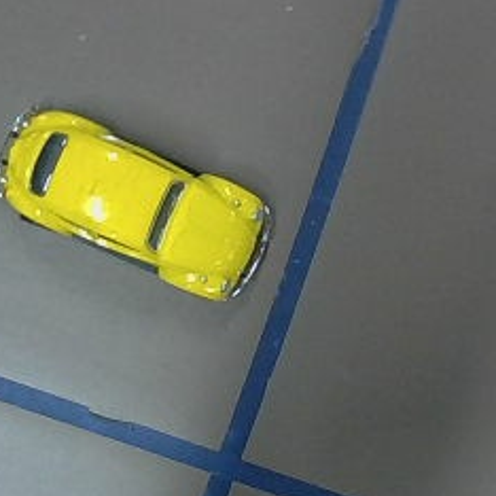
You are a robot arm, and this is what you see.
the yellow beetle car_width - 0.041 meters.
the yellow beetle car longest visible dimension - 0.112 meters.
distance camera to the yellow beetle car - 0.377 meters.
